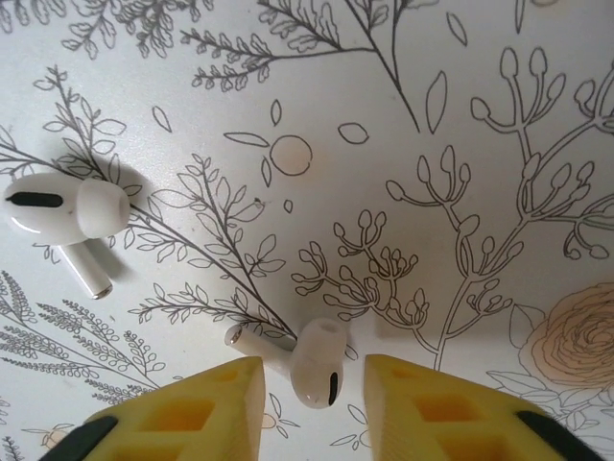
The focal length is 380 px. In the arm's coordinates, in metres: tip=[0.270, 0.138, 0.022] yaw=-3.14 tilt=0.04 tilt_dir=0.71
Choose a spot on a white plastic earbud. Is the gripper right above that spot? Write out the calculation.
White plastic earbud: at (56, 208)
Going straight down, the gripper lands at: (314, 373)
Error right in the picture ≈ -0.051 m
Error up in the picture ≈ 0.044 m
Picture right, in the arm's axes = (cos(yaw), sin(yaw)) = (cos(-3.14), sin(-3.14)) = (-1.000, -0.002)
Picture up, in the arm's axes = (-sin(yaw), cos(yaw)) = (0.002, -1.000)
Move = error right * picture right + error up * picture up = -0.051 * (-1.000, -0.002) + 0.044 * (0.002, -1.000) = (0.051, -0.044) m
Goal = tip + move = (0.270, 0.138) + (0.051, -0.044) = (0.321, 0.094) m
Length of the move = sqrt(0.051^2 + (-0.044)^2) = 0.067 m
Lined up (within 0.02 m)? 0.067 >= 0.02, so no
